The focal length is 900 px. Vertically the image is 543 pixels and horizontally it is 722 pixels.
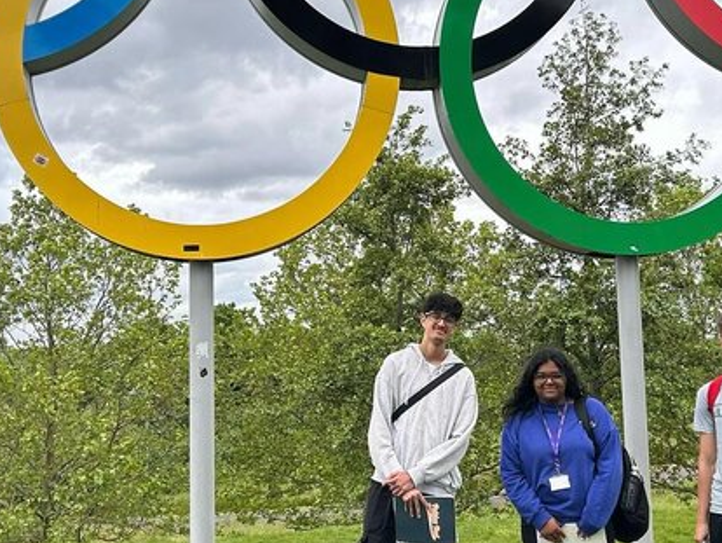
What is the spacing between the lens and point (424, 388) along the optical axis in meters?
4.28

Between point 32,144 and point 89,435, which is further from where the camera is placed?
point 89,435

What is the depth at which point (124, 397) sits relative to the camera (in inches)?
518

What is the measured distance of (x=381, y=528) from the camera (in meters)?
4.30

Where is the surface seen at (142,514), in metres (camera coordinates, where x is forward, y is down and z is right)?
(12.81, 3.35, -3.03)

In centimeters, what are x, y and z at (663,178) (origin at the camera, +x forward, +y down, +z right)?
(919, -95, 313)

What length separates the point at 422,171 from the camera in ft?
29.4

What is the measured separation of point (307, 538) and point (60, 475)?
5.37 metres

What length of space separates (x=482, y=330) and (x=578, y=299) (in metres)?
1.22

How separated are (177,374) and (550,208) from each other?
886 centimetres

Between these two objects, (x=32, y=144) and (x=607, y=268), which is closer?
(x=32, y=144)

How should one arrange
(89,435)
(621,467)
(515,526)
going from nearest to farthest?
(621,467) < (515,526) < (89,435)

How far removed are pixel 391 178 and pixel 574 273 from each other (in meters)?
2.10

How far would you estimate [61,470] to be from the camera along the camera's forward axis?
41.1ft

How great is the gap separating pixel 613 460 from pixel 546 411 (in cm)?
34

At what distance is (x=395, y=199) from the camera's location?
29.9 ft

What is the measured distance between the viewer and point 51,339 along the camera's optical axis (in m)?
13.1

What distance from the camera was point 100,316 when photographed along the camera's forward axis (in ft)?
43.3

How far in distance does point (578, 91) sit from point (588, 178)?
1.02 m

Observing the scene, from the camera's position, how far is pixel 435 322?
167 inches

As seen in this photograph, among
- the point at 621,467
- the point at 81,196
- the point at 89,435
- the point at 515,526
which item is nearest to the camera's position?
the point at 621,467

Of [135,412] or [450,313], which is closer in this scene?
[450,313]

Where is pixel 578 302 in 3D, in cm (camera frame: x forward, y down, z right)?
(890, 31, 216)
